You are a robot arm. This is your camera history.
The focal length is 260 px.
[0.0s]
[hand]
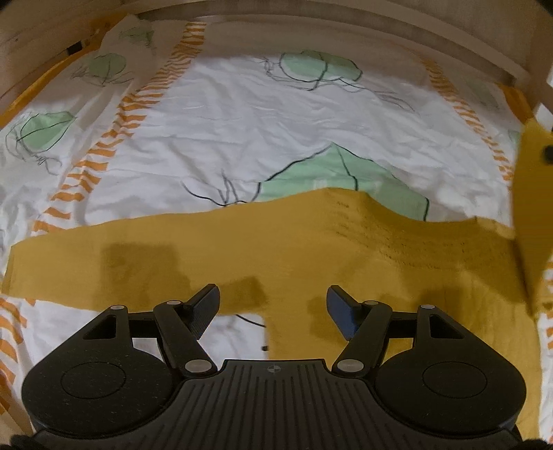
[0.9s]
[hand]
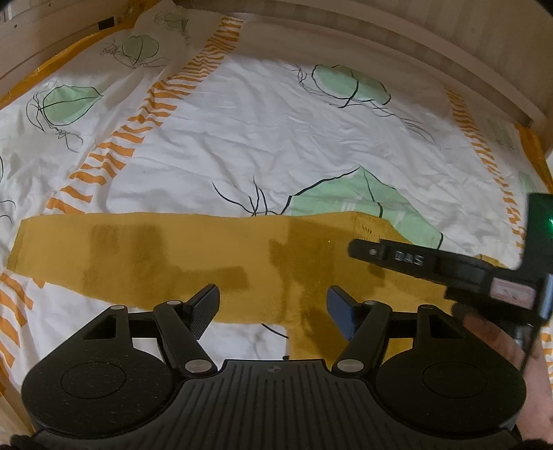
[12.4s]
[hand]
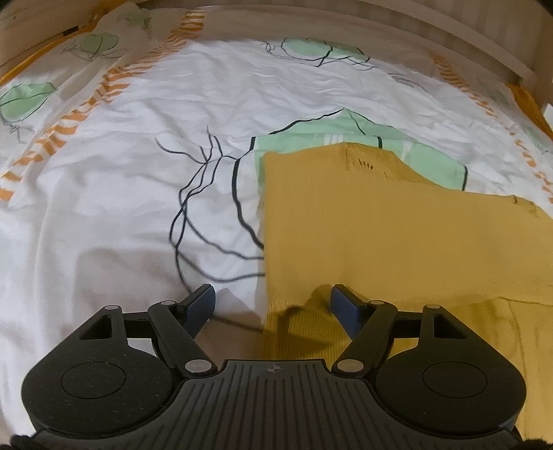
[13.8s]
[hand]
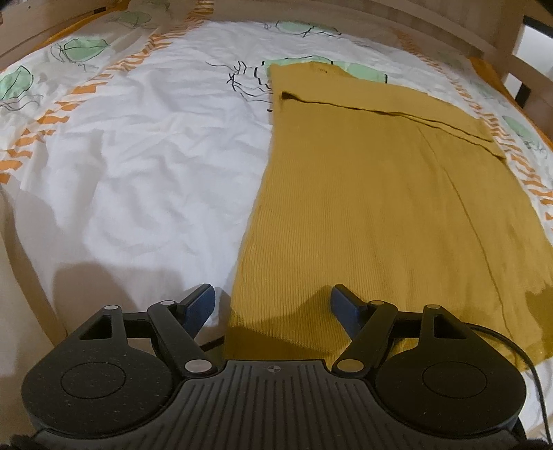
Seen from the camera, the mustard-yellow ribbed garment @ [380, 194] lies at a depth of 8.0 inches.
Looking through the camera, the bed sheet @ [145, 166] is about 8.2 inches away.
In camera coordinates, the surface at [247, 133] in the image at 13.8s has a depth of 9.6 inches.
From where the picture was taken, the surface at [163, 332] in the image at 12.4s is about 3.0 inches away.
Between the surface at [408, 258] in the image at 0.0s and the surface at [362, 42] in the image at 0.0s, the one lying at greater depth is the surface at [362, 42] in the image at 0.0s.
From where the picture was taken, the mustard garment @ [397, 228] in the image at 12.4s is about 7.2 inches away.
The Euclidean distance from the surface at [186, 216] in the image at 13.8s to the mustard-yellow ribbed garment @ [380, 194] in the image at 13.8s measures 6.2 inches.
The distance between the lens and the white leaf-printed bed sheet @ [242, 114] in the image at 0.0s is 17.3 inches.
